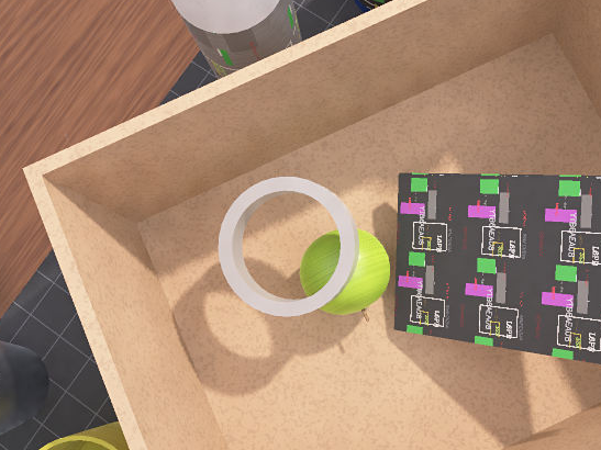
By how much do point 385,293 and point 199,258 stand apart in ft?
0.503

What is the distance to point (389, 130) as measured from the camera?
22.60 inches

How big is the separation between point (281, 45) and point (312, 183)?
0.104 m

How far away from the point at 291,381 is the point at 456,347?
13.2cm

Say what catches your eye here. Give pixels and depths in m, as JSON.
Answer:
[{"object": "book", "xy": [525, 262], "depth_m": 0.469}]

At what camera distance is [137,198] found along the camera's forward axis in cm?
52.7

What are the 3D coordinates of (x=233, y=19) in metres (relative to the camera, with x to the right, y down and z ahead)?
(-0.041, -0.126, 0.426)

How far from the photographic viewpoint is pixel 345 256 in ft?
1.528

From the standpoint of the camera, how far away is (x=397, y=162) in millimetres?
569

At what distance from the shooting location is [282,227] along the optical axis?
1.868 feet

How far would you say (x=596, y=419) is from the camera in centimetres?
47.7

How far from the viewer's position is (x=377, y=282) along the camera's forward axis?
19.65 inches

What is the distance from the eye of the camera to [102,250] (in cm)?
46.6

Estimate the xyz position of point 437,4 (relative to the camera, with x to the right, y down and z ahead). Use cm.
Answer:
(8.5, -13.6, 42.6)

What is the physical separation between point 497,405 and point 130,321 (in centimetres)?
28.1
